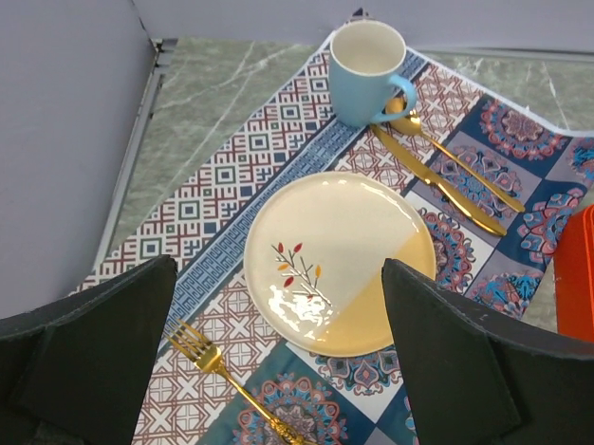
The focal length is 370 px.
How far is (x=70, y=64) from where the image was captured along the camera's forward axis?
39.4 centimetres

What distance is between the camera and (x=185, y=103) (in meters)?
0.505

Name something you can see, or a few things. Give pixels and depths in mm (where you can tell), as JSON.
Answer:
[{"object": "cream plate", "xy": [370, 229], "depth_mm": 423}, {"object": "gold fork", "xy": [214, 368], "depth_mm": 374}, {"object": "blue mug", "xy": [366, 73]}]

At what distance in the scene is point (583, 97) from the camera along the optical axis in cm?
50.4

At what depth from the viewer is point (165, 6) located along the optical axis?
1.677 ft

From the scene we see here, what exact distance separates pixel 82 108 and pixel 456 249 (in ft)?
1.497

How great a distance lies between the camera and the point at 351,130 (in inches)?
19.00

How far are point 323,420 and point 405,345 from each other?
0.927 feet

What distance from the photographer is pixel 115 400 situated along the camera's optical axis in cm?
9.9

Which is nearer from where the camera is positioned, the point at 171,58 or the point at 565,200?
the point at 565,200

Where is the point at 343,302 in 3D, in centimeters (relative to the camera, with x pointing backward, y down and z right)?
(-39.3, 8.4, 5.0)

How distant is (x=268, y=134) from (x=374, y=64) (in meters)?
0.154

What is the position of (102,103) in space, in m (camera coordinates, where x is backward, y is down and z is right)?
(-0.455, -0.147, -0.241)

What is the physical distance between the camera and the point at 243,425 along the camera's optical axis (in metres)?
0.356

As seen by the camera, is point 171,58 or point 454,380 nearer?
point 454,380

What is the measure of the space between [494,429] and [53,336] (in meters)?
0.089

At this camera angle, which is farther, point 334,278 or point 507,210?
point 507,210

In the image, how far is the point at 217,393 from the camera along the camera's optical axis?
36.7 cm
